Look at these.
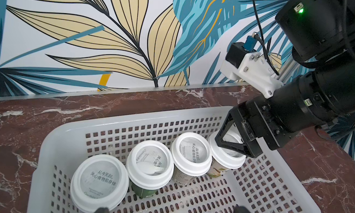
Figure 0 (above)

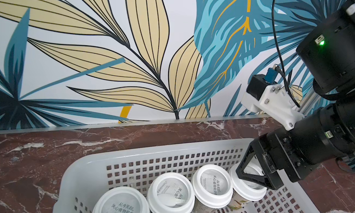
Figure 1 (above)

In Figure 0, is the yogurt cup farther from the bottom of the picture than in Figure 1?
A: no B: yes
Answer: B
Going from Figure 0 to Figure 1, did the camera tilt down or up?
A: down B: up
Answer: B
